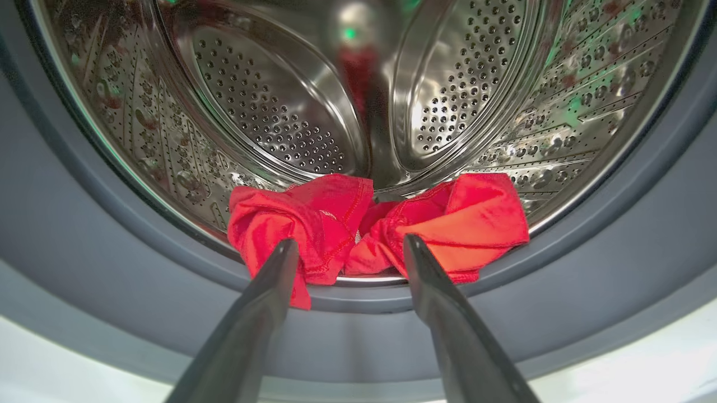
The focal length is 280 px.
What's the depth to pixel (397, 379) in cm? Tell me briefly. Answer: 14.4cm or so.
